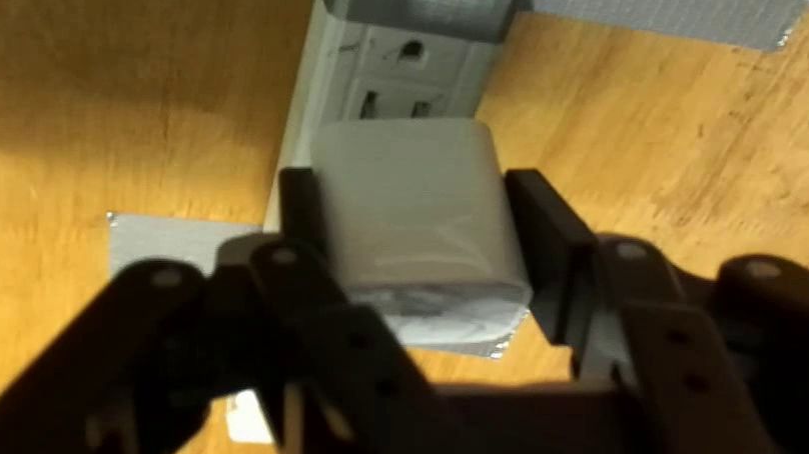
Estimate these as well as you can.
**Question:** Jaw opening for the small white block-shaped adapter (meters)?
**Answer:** about 0.039 m

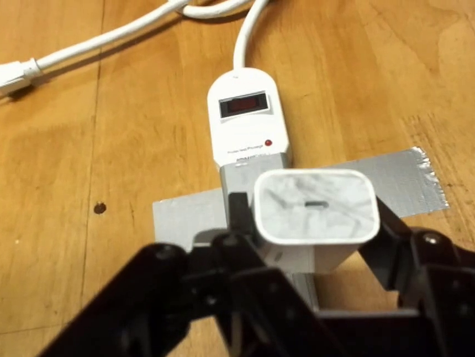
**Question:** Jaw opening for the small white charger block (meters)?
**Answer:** about 0.042 m

